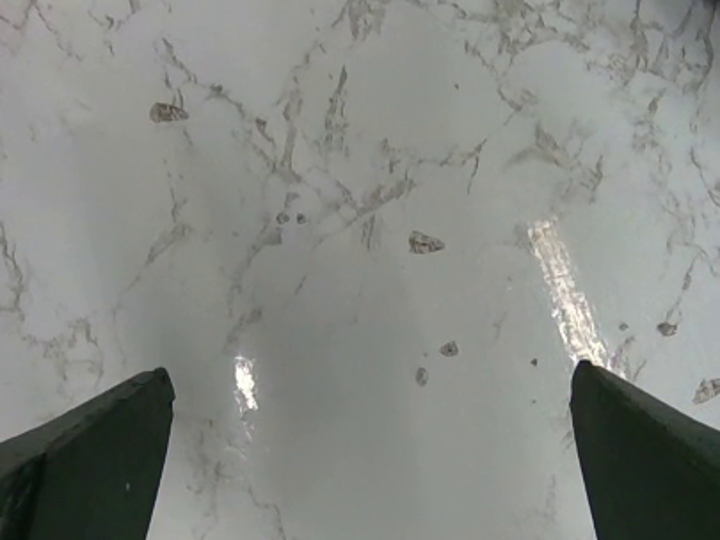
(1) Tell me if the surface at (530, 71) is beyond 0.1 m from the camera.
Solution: Yes.
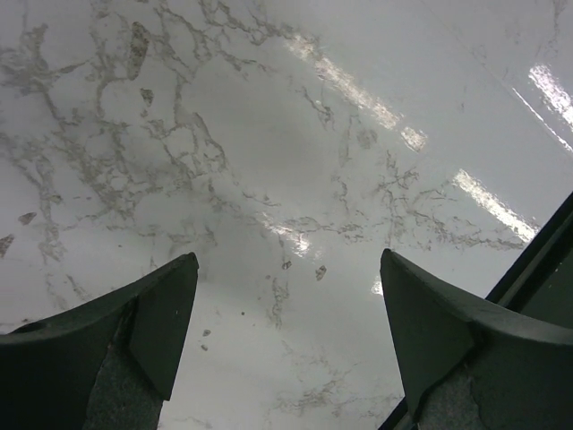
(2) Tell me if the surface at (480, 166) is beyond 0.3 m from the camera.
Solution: No.
